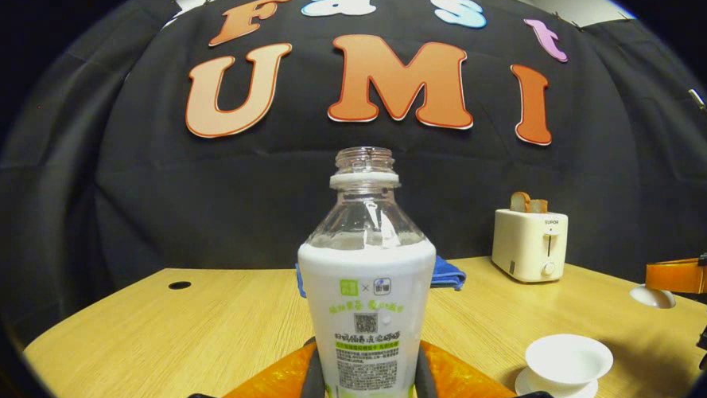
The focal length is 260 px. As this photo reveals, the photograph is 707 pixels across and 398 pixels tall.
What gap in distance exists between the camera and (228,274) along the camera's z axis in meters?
0.58

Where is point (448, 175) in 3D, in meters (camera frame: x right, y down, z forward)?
(0.254, -0.078, 0.649)

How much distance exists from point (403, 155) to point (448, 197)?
0.17 metres

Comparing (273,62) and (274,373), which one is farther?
(273,62)

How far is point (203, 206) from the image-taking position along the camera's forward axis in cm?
59.8

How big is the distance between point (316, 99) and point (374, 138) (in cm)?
19.3

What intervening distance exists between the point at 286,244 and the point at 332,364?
0.56 m

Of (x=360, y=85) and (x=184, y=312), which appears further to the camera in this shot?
(x=360, y=85)

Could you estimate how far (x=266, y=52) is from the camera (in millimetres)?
605

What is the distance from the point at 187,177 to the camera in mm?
591

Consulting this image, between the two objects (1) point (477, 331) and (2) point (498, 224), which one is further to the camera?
(2) point (498, 224)

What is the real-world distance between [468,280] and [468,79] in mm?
650

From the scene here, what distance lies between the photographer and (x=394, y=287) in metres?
0.08

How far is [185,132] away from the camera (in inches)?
23.20

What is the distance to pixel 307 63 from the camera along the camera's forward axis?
2.024 feet

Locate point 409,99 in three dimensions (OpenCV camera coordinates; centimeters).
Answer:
(14.4, -31.3, 63.3)

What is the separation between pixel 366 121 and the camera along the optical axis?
0.63 metres
